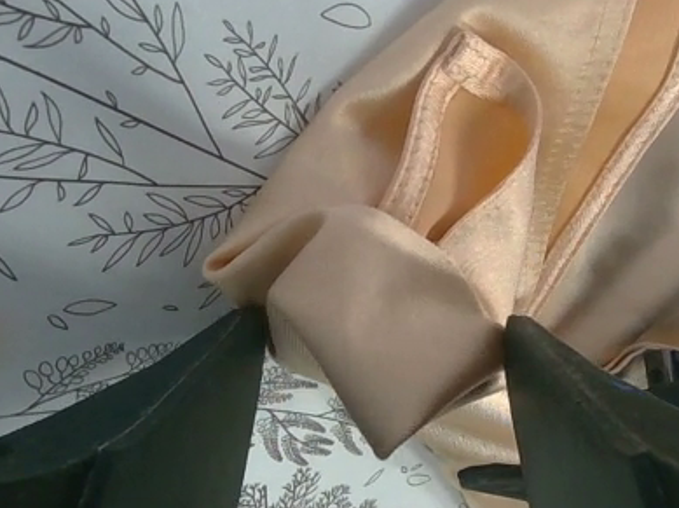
1. How far the fingers are from the gathered napkin @ 601,147, in cm?
approximately 7.0 centimetres
